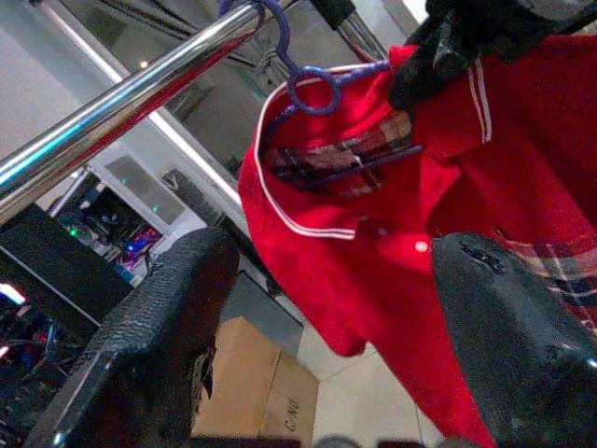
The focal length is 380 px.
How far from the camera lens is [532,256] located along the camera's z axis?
0.299 meters

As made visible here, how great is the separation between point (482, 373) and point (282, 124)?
11.73 inches

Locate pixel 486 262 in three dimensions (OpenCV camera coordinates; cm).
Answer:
(3.8, 0.8, 7.7)

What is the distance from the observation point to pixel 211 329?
85mm

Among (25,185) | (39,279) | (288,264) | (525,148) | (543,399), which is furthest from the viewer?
(39,279)

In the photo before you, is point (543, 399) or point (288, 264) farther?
point (288, 264)

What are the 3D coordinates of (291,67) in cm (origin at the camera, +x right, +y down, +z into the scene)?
(-0.8, -12.7, 31.1)

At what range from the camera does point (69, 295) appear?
912 millimetres

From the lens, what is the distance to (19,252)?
2.911 feet

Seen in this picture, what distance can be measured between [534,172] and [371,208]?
0.498ft

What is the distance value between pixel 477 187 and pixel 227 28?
209 mm

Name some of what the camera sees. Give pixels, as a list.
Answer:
- hook [288,57]

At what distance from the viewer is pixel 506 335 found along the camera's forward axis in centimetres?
6.7

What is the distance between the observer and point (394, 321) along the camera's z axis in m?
0.422

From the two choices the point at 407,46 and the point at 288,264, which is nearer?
the point at 407,46

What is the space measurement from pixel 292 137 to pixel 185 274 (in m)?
0.290

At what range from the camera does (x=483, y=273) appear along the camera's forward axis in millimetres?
75

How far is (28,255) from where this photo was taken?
0.897 m
